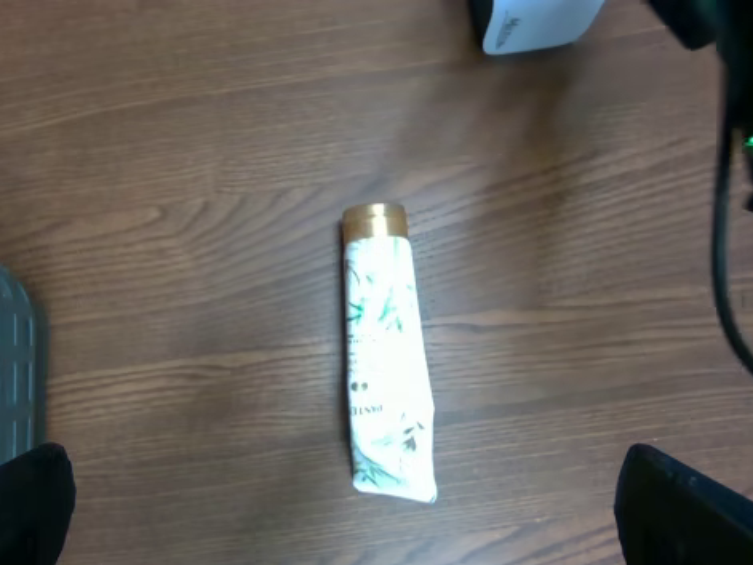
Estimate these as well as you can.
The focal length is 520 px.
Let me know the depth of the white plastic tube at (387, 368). Around 356 millimeters.
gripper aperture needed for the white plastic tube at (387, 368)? Roughly 54 millimeters.
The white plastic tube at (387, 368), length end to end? Probably 202 millimeters.
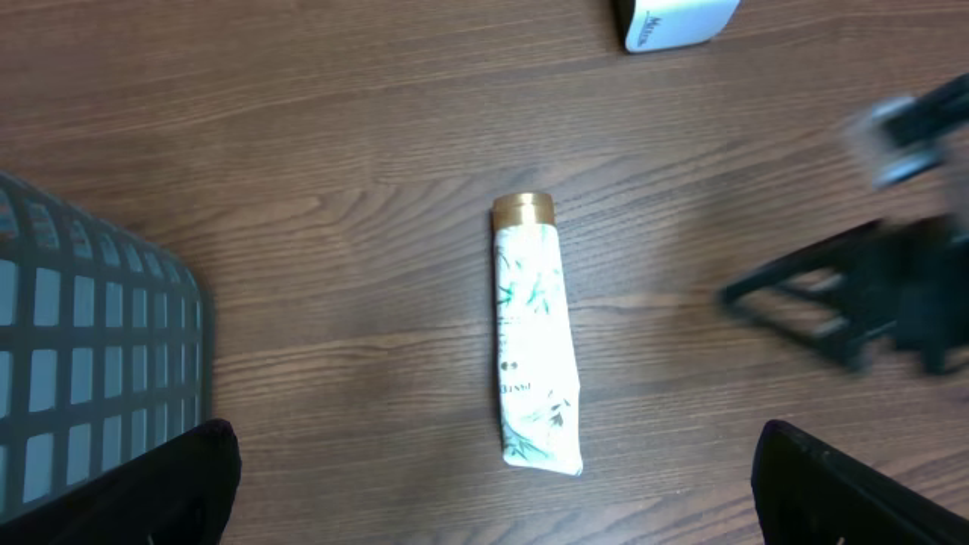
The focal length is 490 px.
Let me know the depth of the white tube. Around 355 millimeters.
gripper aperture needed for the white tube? Roughly 53 millimeters.
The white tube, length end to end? Probably 203 millimeters.
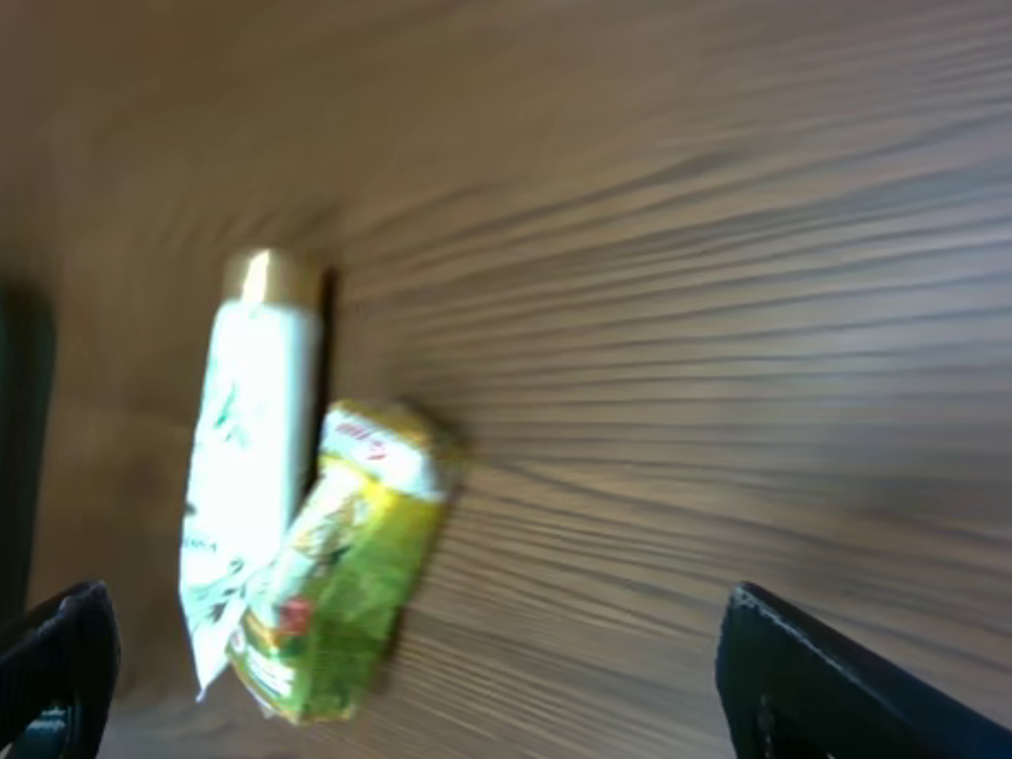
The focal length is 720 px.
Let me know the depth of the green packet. Around 285 millimeters.
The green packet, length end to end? Probably 130 millimeters.
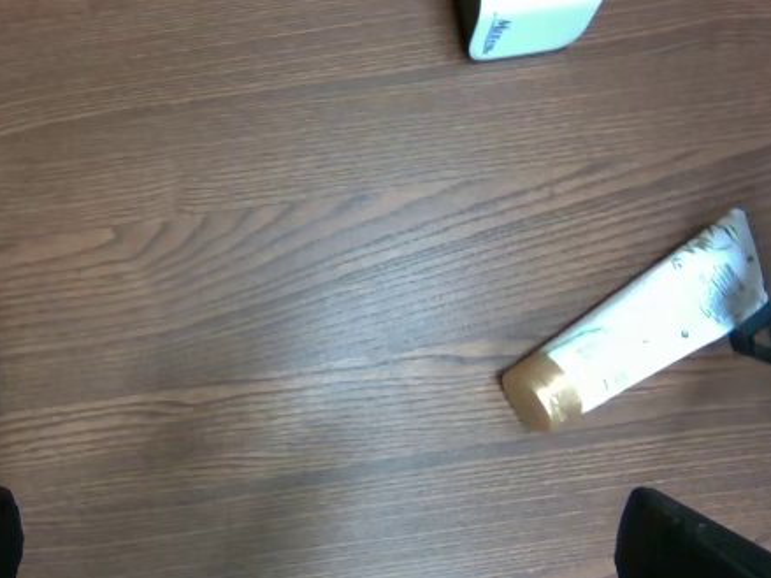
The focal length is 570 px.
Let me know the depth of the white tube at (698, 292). Around 387 millimeters.
